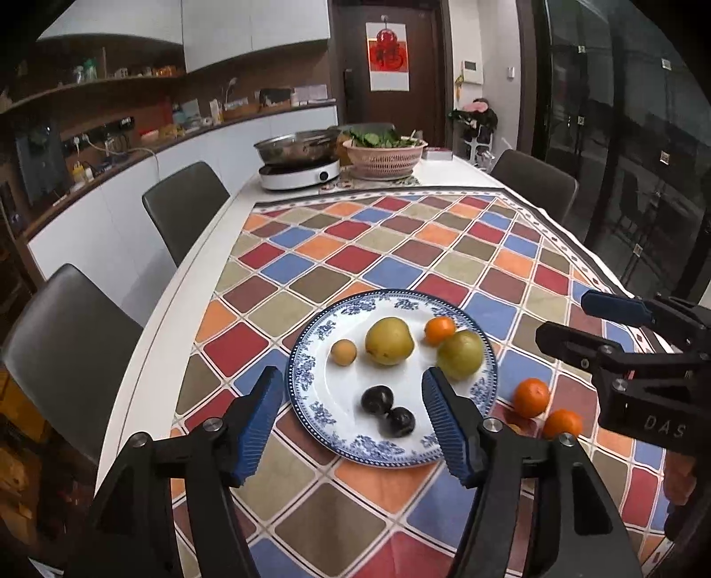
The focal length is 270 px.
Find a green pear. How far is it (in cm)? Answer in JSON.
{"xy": [460, 355], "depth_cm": 23.7}
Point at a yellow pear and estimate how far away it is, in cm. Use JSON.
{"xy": [389, 341], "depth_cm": 25.9}
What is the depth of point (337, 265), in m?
0.432
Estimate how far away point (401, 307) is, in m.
0.338
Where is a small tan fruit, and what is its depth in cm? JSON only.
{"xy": [344, 352], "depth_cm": 27.7}
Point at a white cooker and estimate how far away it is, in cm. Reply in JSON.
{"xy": [299, 171], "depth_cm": 67.5}
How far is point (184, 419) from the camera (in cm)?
24.2
